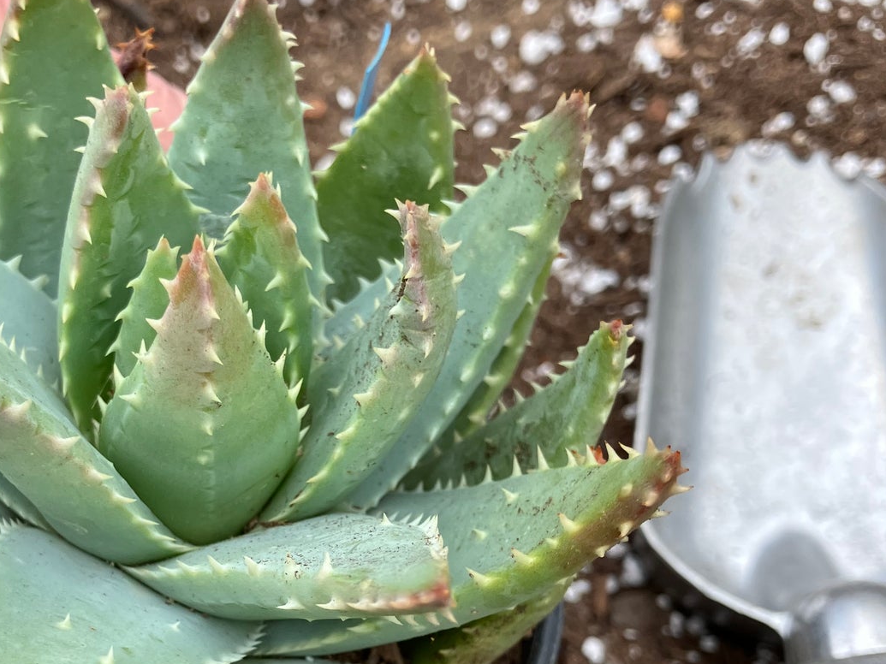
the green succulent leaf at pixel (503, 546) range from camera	0.253m.
